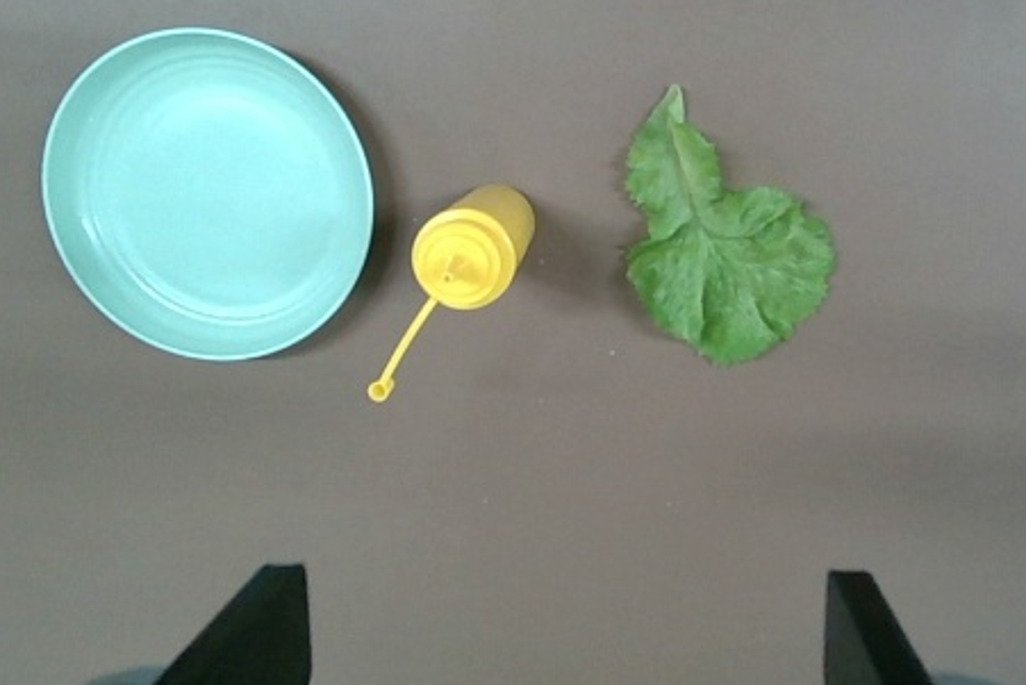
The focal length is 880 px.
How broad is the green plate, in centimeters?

20cm

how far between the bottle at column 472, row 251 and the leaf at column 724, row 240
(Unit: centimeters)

19cm

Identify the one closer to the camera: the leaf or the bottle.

The bottle

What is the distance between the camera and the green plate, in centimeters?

54cm

